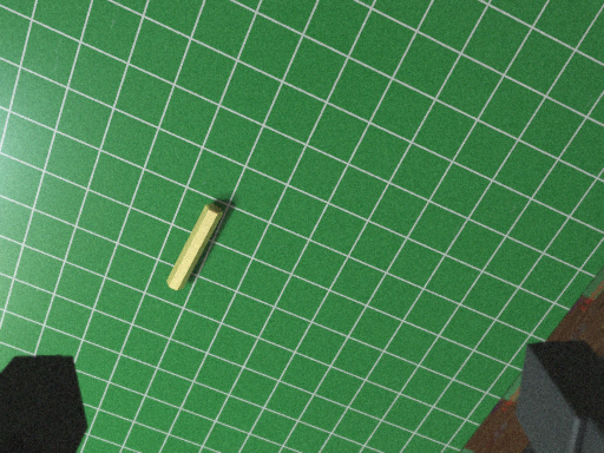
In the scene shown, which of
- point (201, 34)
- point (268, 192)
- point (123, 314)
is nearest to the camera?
point (201, 34)

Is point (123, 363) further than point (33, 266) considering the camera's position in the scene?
Yes

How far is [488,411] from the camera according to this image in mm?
279

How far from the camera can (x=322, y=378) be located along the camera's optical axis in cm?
27.3

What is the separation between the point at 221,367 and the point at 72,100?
5.47 inches

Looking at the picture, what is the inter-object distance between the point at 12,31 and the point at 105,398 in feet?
0.577

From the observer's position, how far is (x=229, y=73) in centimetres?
21.6

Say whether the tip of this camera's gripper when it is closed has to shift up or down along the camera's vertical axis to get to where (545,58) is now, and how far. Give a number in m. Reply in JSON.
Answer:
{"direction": "up", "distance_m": 0.095}

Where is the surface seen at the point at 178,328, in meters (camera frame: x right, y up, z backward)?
(-0.058, -0.048, -0.264)

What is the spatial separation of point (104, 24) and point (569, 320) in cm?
105.3

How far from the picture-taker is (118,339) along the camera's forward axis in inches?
10.52

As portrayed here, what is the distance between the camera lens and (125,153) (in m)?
0.230

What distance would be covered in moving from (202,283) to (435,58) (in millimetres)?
138

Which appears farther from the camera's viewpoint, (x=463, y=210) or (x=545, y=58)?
(x=463, y=210)

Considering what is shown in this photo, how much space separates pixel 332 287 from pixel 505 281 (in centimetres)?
7.7

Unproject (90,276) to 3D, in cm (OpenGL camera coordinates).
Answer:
(-9.6, -2.3, -25.4)

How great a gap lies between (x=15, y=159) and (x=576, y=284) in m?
0.248

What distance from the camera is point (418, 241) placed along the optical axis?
24.2cm

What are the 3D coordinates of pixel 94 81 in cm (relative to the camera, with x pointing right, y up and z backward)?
(-8.1, 5.7, -21.8)

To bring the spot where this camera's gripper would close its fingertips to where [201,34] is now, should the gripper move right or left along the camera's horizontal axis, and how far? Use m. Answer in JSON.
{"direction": "left", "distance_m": 0.038}

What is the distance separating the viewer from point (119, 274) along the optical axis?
25.3cm

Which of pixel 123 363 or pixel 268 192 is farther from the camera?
pixel 123 363

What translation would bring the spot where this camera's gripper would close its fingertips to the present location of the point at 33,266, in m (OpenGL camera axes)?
(-0.121, 0.014, -0.142)

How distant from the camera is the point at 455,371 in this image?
0.269 m

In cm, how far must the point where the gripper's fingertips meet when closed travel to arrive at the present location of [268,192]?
13.3

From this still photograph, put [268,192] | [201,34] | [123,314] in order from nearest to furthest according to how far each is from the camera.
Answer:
[201,34]
[268,192]
[123,314]

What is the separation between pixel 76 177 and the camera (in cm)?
23.5
